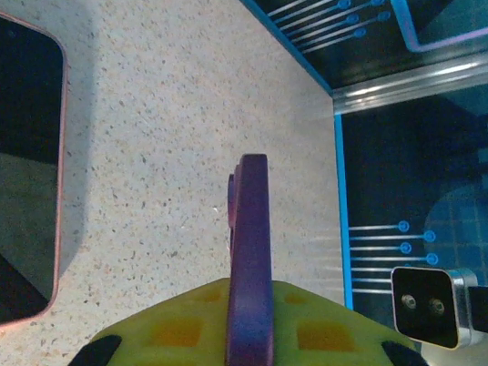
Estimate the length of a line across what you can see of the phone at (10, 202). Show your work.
Real span ≈ 14.8 cm
Opposite edges: (10, 16), (10, 323)
Span in pixels = 323 − 16 = 307 px
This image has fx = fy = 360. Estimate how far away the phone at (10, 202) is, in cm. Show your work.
Distance from the camera = focal length × real span / span in pixels = 360 × 14.8 / 307 = 17.4 cm
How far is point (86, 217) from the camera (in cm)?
21.1
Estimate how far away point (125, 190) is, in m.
0.24
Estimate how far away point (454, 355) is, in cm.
19.0
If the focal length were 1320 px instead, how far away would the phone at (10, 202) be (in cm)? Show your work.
Distance from the camera = focal length × real span / span in pixels = 1320 × 14.8 / 307 = 63.6 cm
